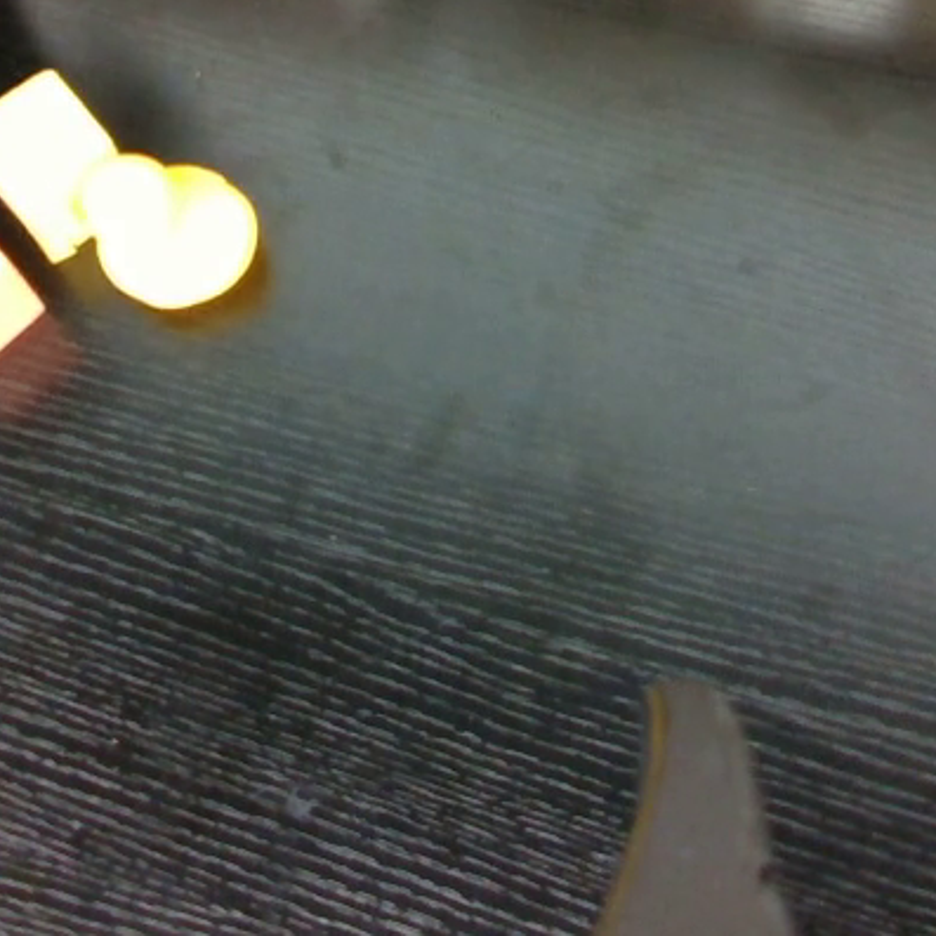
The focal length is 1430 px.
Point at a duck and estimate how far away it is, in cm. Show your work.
Location: (170, 229)
Opposite edges: (88, 221), (255, 252)
Span in the image = sqrt((255 - 88)**2 + (252 - 221)**2) = 170 px
True span ~ 5.1 cm
Distance = focal length * true span / span in the image = 1430 * 5.1 / 170 = 42.9 cm
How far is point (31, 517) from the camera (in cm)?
43.1
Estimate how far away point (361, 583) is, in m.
0.421
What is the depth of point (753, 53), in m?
0.488
